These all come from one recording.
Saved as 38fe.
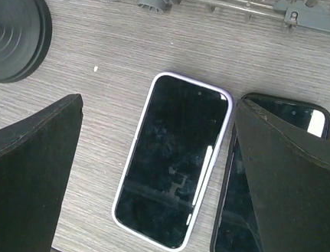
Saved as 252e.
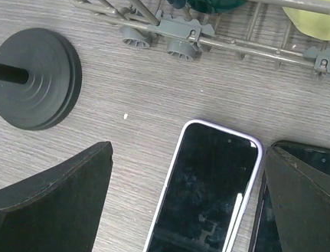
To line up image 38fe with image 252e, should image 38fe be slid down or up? Down
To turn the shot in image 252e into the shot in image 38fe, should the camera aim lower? Yes
